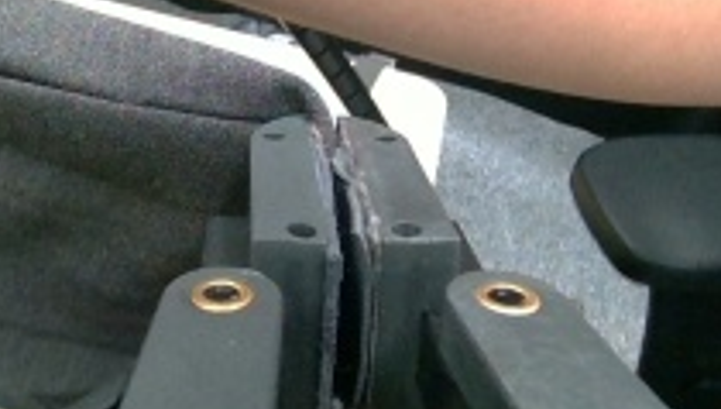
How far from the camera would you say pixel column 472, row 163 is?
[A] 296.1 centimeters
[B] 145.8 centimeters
[B] 145.8 centimeters
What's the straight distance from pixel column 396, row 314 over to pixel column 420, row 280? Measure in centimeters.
0.5 centimeters
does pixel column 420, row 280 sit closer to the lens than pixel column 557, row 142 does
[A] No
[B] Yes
[B] Yes
